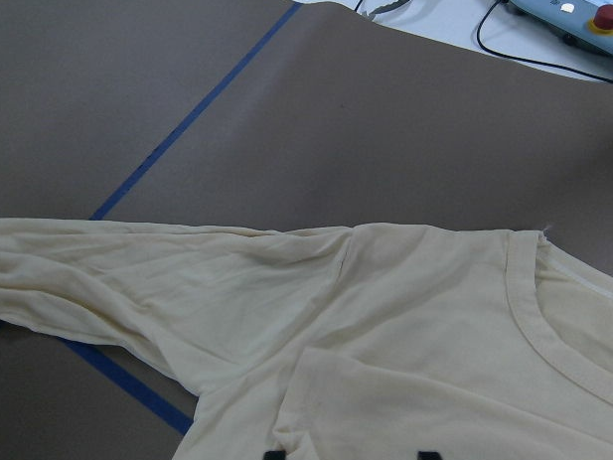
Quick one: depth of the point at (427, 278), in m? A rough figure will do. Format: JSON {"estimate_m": 0.32}
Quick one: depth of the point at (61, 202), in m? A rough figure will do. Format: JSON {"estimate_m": 0.40}
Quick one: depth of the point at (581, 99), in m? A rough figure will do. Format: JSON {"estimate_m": 0.39}
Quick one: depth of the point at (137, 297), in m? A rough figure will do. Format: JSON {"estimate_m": 0.34}
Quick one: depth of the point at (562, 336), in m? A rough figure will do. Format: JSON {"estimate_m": 0.29}
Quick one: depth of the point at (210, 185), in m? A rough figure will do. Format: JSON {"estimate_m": 0.39}
